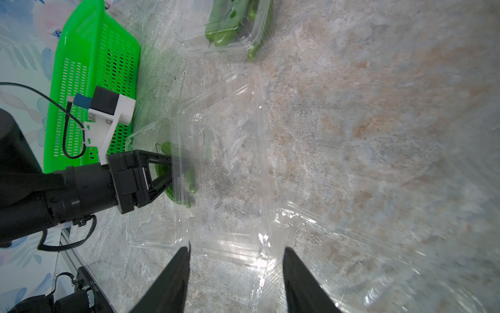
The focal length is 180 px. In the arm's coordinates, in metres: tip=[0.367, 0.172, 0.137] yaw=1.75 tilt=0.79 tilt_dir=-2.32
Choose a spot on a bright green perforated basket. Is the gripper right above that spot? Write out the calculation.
Bright green perforated basket: pixel (98, 50)
Where the gripper would land: (296, 218)
Offset right in the image ~ -0.325 m
Offset up in the image ~ 0.260 m
Image right, in the arm's axes = (cos(yaw), sin(yaw)) = (cos(1.75), sin(1.75)) = (-0.178, 0.984)
Image up, in the arm's axes = (-sin(yaw), cos(yaw)) = (-0.984, -0.178)
Move = offset right * image right + offset up * image up = -0.325 * (-0.178, 0.984) + 0.260 * (-0.984, -0.178) = (-0.198, -0.366) m
New position = tip + move = (0.367, 0.172) + (-0.198, -0.366) = (0.169, -0.194) m
Distance to move = sqrt((-0.198)**2 + (-0.366)**2) = 0.416 m
Lined up (within 0.02 m)? 0.416 >= 0.02, so no
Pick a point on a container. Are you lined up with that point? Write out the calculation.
Container: pixel (226, 27)
Where the gripper would land: (296, 218)
Offset right in the image ~ -0.066 m
Offset up in the image ~ 0.218 m
Image right, in the arm's axes = (cos(yaw), sin(yaw)) = (cos(1.75), sin(1.75)) = (-0.178, 0.984)
Image up, in the arm's axes = (-sin(yaw), cos(yaw)) = (-0.984, -0.178)
Move = offset right * image right + offset up * image up = -0.066 * (-0.178, 0.984) + 0.218 * (-0.984, -0.178) = (-0.203, -0.104) m
New position = tip + move = (0.367, 0.172) + (-0.203, -0.104) = (0.164, 0.068) m
Distance to move = sqrt((-0.203)**2 + (-0.104)**2) = 0.228 m
Lined up (within 0.02 m)? 0.228 >= 0.02, so no
